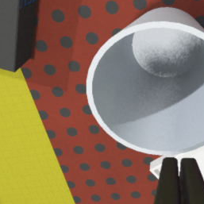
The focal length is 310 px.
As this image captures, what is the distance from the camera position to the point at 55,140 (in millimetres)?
302

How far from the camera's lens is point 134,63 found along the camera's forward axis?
0.764ft

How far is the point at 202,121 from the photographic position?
0.184 meters

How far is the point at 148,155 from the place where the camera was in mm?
289

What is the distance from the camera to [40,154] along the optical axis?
0.316m
